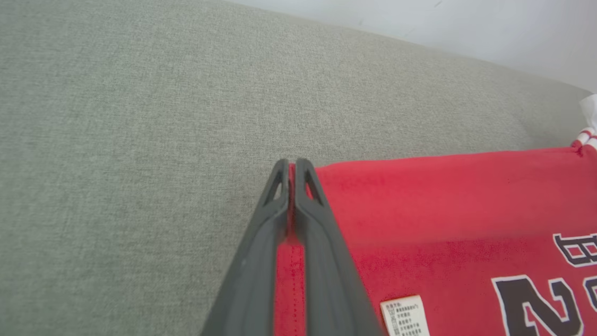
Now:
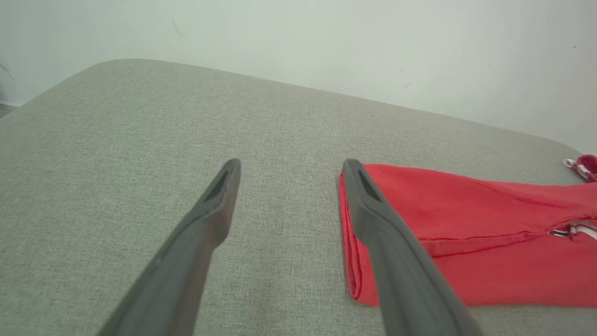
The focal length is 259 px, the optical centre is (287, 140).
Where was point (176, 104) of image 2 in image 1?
[30, 130]
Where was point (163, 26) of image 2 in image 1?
out of view
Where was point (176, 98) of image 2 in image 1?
[31, 108]
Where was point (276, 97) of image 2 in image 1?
[255, 69]
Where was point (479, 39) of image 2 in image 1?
out of view
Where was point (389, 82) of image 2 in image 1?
out of view
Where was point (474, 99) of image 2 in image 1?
[521, 25]
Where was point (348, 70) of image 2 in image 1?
out of view
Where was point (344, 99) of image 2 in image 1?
[370, 52]
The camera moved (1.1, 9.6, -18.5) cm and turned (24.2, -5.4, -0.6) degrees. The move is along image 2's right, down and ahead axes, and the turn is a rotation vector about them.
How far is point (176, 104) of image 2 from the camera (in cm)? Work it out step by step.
Match in image 1: (30, 130)
Lens distortion: too large to triangulate
Estimated depth ≈ 32.2 cm
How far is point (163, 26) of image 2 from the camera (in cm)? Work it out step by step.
Match in image 1: out of view, so can't triangulate
Estimated depth ≈ 57.2 cm
